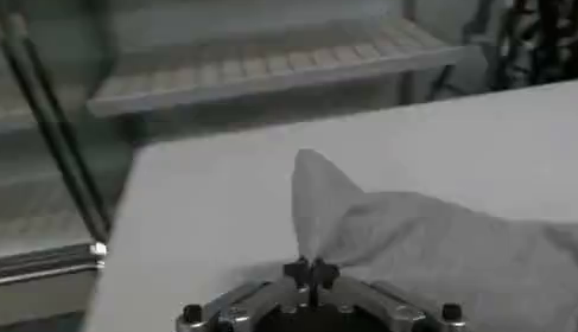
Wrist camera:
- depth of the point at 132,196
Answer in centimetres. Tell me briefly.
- The point at 132,196 sits 44.7 cm from the camera.
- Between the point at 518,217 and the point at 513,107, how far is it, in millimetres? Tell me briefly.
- distance from the point at 513,107 to the point at 518,217 is roughly 237 mm
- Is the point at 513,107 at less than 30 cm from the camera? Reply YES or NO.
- NO.
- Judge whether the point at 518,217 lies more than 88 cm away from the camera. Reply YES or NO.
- NO.
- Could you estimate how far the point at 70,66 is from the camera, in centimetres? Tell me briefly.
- The distance between the lens and the point at 70,66 is 91.0 cm.
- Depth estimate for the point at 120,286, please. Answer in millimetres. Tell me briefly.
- The distance between the lens and the point at 120,286 is 343 mm.
